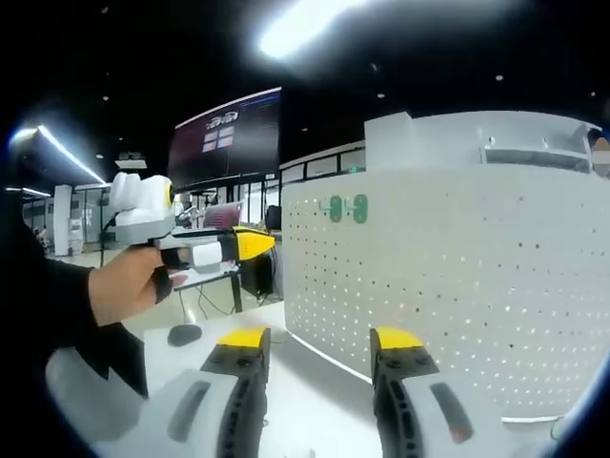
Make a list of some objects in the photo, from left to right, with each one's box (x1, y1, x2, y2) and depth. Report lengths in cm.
large display screen: [168, 88, 280, 189], 61.3 cm
black computer mouse: [168, 324, 202, 347], 37.2 cm
white desk: [172, 263, 238, 291], 57.2 cm

